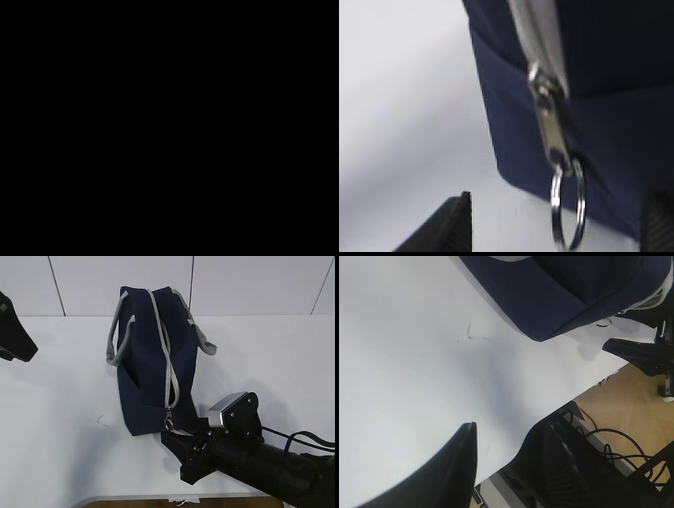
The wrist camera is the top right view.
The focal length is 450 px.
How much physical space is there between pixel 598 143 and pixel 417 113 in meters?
0.219

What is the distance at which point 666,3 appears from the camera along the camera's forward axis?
8.4 centimetres

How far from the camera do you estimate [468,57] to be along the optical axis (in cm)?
35.7

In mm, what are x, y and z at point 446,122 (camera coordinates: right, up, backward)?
(-38, 2, -300)

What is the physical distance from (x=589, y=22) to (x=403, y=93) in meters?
0.271

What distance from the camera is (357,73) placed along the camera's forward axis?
1.318 feet

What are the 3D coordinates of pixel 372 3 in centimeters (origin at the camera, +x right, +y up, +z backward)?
(-14.8, 13.7, -53.4)

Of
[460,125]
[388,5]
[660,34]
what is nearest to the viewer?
[660,34]

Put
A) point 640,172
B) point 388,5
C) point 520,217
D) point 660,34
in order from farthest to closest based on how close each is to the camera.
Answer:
point 388,5, point 520,217, point 640,172, point 660,34

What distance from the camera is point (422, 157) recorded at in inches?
10.99

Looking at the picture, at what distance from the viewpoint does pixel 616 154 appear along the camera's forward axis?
117 mm

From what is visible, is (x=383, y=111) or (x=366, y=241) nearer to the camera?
(x=366, y=241)

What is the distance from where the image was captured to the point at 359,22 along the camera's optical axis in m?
0.495

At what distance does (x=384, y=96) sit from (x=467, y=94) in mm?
74

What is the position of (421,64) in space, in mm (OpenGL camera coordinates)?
(-67, 49, -375)

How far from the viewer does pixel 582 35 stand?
96 millimetres

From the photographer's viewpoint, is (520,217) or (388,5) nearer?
(520,217)

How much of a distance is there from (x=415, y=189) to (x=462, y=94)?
0.085 metres

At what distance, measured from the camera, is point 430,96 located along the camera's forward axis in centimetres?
33.2

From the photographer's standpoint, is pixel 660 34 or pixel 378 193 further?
pixel 378 193

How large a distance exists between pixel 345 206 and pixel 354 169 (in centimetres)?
3.1

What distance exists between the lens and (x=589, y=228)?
0.645 ft

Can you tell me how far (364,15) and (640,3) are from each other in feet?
1.532
